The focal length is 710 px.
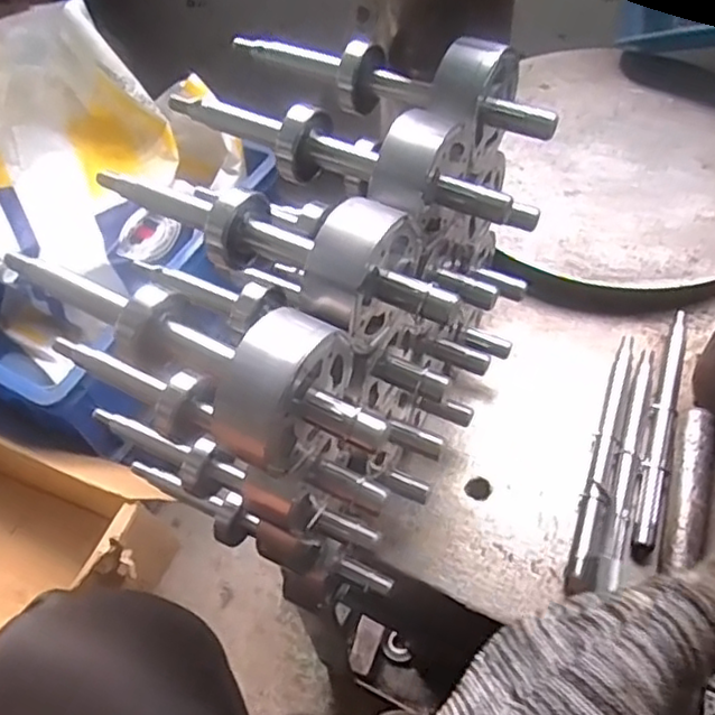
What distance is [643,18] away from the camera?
0.55 metres

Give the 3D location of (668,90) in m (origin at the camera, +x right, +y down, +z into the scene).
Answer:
(0.250, -0.215, 0.570)

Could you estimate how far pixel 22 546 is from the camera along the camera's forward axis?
75.5cm

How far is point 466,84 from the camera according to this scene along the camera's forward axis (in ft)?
0.93

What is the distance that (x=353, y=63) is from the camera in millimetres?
316

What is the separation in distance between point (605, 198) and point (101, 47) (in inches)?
23.68

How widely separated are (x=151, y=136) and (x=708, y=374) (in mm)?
671

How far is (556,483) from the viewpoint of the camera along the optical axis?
40.3 cm

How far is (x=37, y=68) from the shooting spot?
80.3 cm

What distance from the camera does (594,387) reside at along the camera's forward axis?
43.5cm

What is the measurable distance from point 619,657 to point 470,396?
0.28m

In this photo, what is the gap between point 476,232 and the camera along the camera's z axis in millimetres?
353

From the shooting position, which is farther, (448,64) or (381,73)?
(381,73)

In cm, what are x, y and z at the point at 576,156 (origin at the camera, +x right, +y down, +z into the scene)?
(16.4, -15.1, 53.0)

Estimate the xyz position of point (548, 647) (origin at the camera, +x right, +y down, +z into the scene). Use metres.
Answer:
(0.048, 0.073, 0.180)

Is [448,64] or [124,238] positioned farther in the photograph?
[124,238]

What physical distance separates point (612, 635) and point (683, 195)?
15.94 inches

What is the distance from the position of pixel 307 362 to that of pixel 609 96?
18.28 inches

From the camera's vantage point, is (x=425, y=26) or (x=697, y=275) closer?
(x=425, y=26)

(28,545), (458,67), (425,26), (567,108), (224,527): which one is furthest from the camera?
(28,545)

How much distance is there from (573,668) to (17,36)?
34.93 inches

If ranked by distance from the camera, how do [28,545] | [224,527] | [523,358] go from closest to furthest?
[224,527]
[523,358]
[28,545]

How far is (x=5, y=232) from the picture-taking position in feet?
2.74
